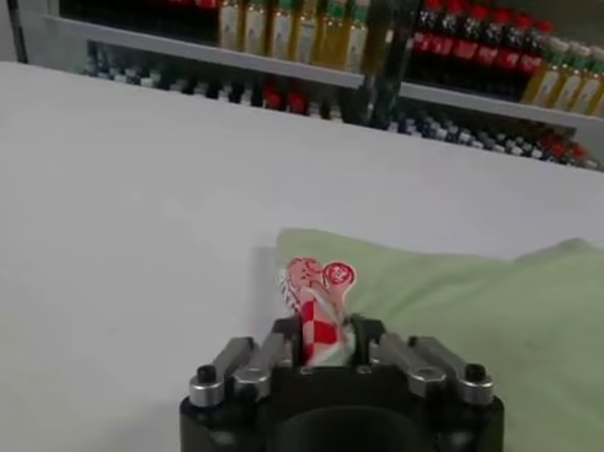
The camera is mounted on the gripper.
**Could you tell me how far apart the spot at 476,21 and the spot at 226,31 really are?
Options: 510 millimeters | 1436 millimeters | 1017 millimeters | 721 millimeters**
721 millimeters

**Check whether the distance from the camera to the spot at 602,315 exceeds 100 millimeters.
Options: No | Yes**
Yes

**From the camera, how far is the spot at 476,21?
Options: 1166 millimeters | 1767 millimeters**
1166 millimeters

